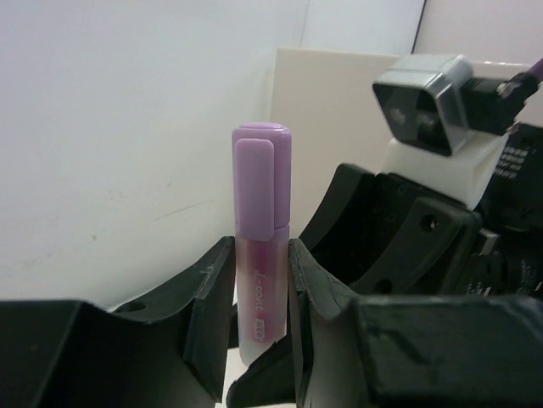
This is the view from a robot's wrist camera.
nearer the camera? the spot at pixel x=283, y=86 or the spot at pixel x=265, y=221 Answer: The spot at pixel x=265, y=221.
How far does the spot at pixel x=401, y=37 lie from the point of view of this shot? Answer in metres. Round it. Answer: 1.54 m.
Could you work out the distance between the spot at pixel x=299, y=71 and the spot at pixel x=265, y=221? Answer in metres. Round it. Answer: 0.80 m.
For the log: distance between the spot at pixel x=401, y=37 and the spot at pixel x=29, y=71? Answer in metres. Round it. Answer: 1.56 m.
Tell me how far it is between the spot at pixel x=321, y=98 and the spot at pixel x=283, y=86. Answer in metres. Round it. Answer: 0.12 m.
